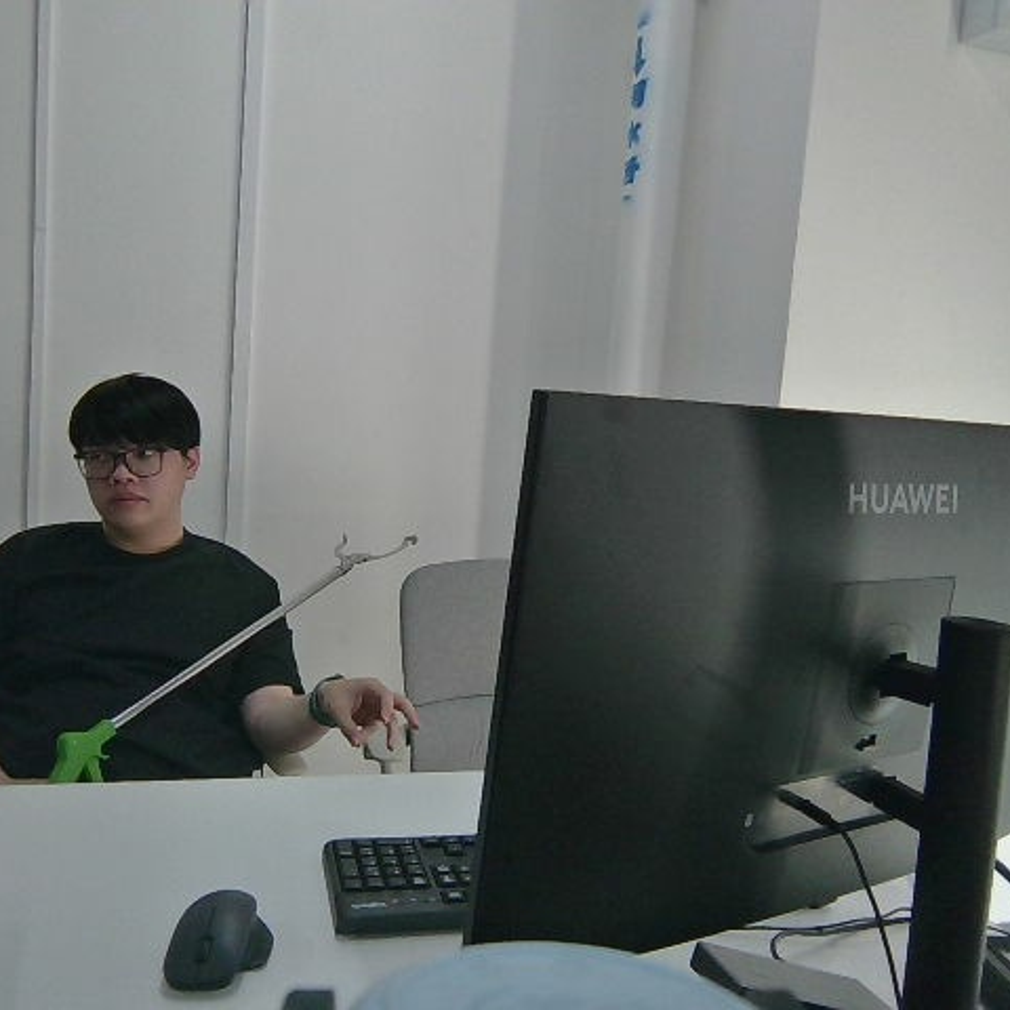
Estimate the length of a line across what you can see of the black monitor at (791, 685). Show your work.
True size ≈ 31.2 cm
Opposite edges: (773, 914), (813, 411)
Size in pixels = √((813 - 773)² + (914 - 411)²) = 505 px
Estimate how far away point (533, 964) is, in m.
0.269
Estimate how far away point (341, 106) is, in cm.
218.5
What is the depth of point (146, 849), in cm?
89.6
